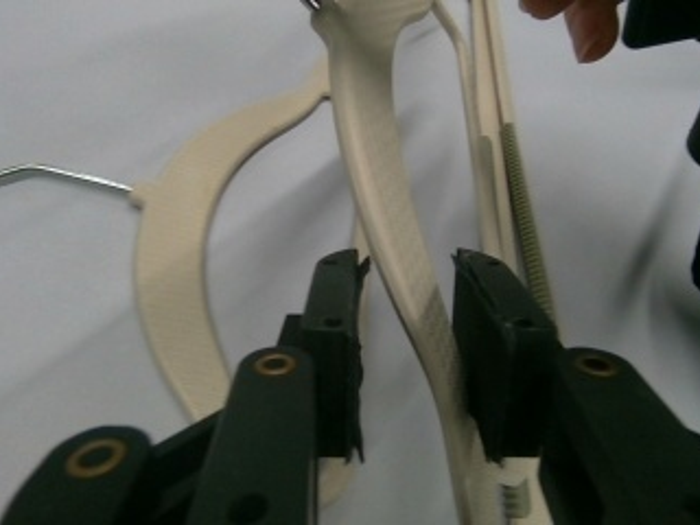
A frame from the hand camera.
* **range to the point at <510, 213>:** 7.6 in.
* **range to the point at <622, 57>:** 11.8 in.
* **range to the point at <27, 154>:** 5.6 in.
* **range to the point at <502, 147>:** 8.3 in.
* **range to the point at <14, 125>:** 5.7 in.
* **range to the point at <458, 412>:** 3.4 in.
